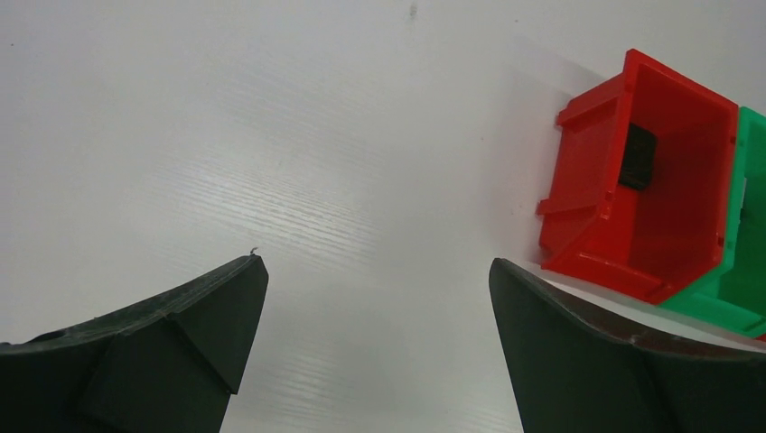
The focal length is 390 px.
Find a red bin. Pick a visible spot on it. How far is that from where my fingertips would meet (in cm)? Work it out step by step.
Where the fingertips would meet: at (375, 264), depth ≈ 14.9 cm
Red bin: at (631, 211), depth ≈ 37.8 cm
Ahead = object depth - fingertip depth = 37.8 - 14.9 = 22.9 cm
Right of the fingertips ≈ 24.1 cm
Down from the fingertips ≈ -2.6 cm
Straight-line distance = √(ahead² + right² + down²) = √(22.9² + 24.1² + (-2.6)²) = 33.3 cm
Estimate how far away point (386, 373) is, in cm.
29.7
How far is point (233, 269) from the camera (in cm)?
12.4
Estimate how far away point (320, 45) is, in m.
0.309
